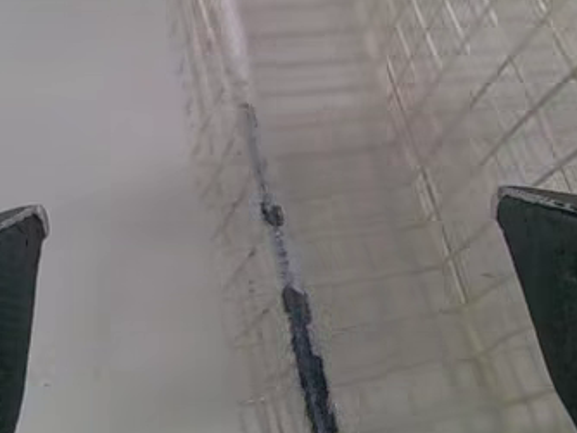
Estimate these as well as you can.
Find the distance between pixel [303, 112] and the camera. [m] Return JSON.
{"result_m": 0.246}
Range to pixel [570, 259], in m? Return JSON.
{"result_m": 0.085}
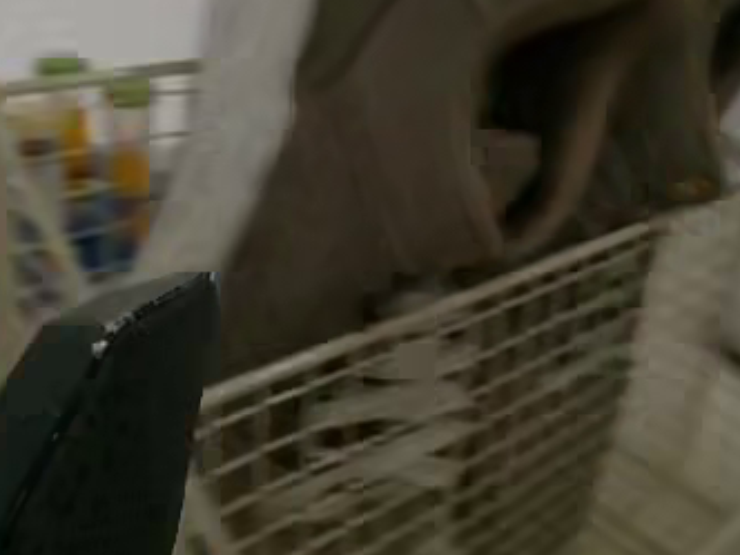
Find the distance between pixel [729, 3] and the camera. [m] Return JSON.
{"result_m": 0.247}
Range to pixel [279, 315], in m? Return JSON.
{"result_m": 0.235}
